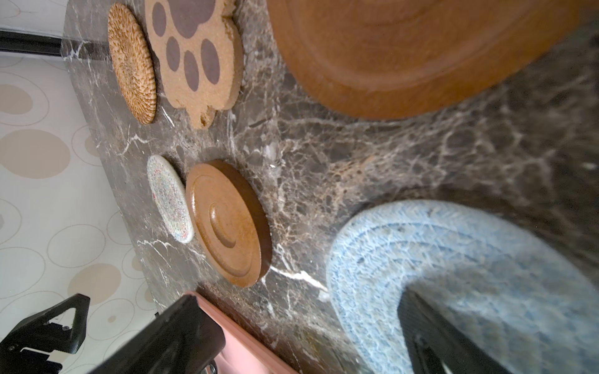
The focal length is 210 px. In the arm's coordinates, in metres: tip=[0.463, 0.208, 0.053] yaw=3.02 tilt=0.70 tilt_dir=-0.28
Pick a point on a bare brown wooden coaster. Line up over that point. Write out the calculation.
Bare brown wooden coaster: pixel (225, 208)
Spot straight below the gripper: (333, 266)
Offset right in the picture ≈ -0.100 m
Offset up in the picture ≈ 0.003 m
Picture right, in the arm's axes = (cos(yaw), sin(yaw)) = (cos(3.02), sin(3.02)) = (-0.993, 0.121)
Picture up, in the arm's axes = (-sin(yaw), cos(yaw)) = (-0.121, -0.993)
Move = offset right · picture right + offset up · picture up = -0.100 · (-0.993, 0.121) + 0.003 · (-0.121, -0.993) = (0.099, -0.015) m
Target = tip + move = (0.463, 0.208) + (0.099, -0.015) = (0.562, 0.193) m
Length of the move = √(0.099² + (-0.015)²) = 0.100 m
Already lined up (within 0.02 m)? 0.100 ≥ 0.02, so no
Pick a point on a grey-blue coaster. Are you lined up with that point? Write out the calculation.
Grey-blue coaster: pixel (510, 292)
Spot straight below the gripper: (333, 266)
Offset right in the picture ≈ 0.067 m
Offset up in the picture ≈ 0.023 m (measured parallel to the ground, though from here the point appears below the landing spot)
Picture right, in the arm's axes = (cos(yaw), sin(yaw)) = (cos(3.02), sin(3.02)) = (-0.993, 0.121)
Picture up, in the arm's axes = (-sin(yaw), cos(yaw)) = (-0.121, -0.993)
Move = offset right · picture right + offset up · picture up = 0.067 · (-0.993, 0.121) + 0.023 · (-0.121, -0.993) = (-0.069, -0.015) m
Target = tip + move = (0.463, 0.208) + (-0.069, -0.015) = (0.394, 0.193) m
Length of the move = √((-0.069)² + (-0.015)²) = 0.071 m
Lined up (within 0.02 m)? 0.071 ≥ 0.02, so no
